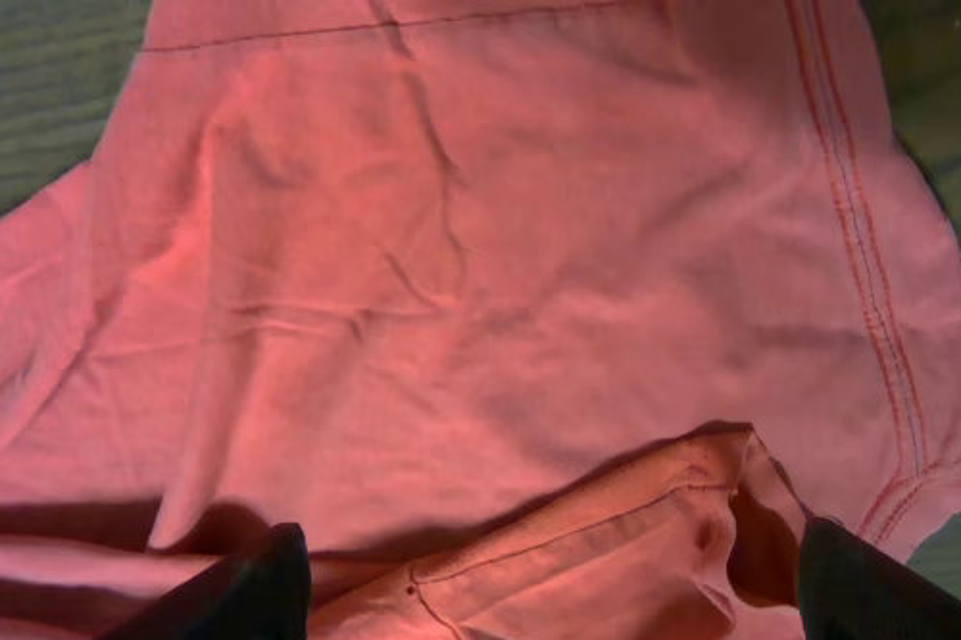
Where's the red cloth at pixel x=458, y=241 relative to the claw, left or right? left
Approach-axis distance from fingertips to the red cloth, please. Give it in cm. 13.2 cm
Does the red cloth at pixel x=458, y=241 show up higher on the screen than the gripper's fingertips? yes
